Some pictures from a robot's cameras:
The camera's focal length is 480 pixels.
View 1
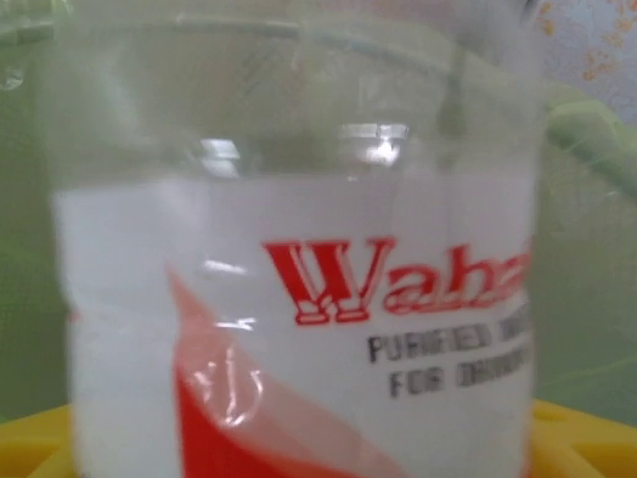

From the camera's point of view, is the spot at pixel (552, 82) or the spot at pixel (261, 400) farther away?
The spot at pixel (552, 82), by depth.
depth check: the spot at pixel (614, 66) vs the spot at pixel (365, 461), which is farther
That's the spot at pixel (614, 66).
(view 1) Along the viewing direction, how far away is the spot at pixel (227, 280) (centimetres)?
I'd estimate 5.6 cm.
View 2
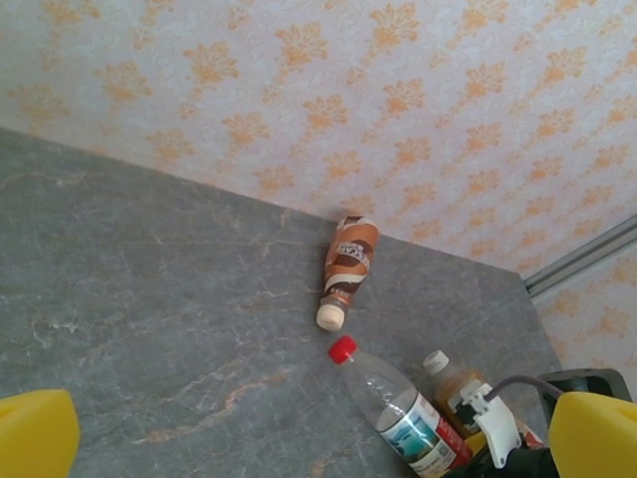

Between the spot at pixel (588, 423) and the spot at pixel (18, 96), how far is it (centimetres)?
Close to 56.4 cm.
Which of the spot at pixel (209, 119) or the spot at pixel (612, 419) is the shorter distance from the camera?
the spot at pixel (612, 419)
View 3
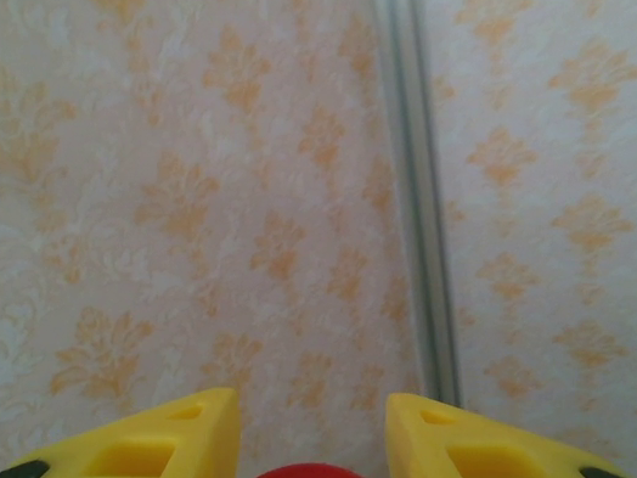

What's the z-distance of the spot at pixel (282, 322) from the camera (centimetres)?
36.0 cm.
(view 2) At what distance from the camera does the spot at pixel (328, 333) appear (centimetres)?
Roughly 59.2 cm from the viewpoint.
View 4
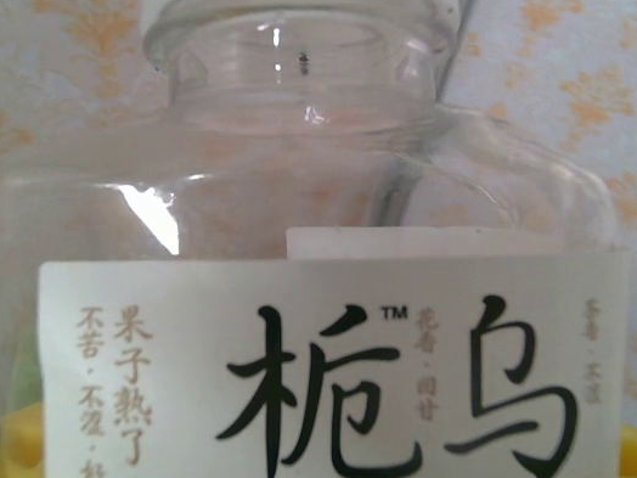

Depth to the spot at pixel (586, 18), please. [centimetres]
Around 39.0 cm.
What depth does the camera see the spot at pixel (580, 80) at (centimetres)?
The depth is 41.0 cm.
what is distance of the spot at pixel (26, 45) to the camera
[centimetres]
Looks like 20.1 cm.
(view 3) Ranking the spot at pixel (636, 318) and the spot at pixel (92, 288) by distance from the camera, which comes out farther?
The spot at pixel (636, 318) is deeper.
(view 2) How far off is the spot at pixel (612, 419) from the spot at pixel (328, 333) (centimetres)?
Looks like 52.3 cm.
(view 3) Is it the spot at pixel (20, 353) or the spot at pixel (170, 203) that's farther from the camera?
It would be the spot at pixel (170, 203).
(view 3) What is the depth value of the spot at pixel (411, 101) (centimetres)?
The camera is 44.3 cm from the spot at pixel (411, 101).
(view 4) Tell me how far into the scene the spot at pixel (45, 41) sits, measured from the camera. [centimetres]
It's 20.6 cm away.
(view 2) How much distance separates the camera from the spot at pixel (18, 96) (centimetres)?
Looks like 48.2 cm.
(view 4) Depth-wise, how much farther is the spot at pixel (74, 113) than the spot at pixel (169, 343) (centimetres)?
17.8 cm, approximately.
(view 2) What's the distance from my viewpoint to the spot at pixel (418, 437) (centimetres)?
Roughly 51.2 cm.
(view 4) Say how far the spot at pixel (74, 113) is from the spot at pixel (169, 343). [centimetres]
Just about 21.9 cm.
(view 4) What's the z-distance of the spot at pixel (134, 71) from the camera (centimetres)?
The depth is 24.6 cm.
